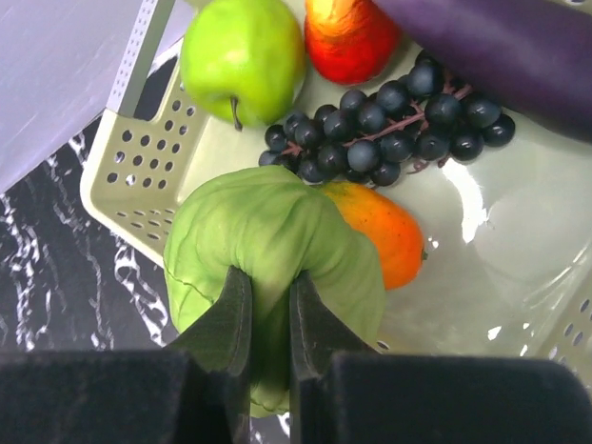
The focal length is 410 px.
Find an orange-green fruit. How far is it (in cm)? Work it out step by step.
Location: (375, 216)
Edge pixels: (353, 183), (415, 276)
Apparent size = √((415 − 353)² + (276 − 183)²) = 112 px
Actual size ≈ 6.4 cm
Distance = focal length × actual size / apparent size = 410 × 6.4 / 112 = 23.4 cm
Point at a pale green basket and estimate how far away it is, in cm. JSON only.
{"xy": [552, 219], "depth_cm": 22.6}
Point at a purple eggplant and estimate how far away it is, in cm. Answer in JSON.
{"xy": [591, 81], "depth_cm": 17.0}
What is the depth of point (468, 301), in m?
0.245
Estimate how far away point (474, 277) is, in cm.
24.3
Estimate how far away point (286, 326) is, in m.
0.114
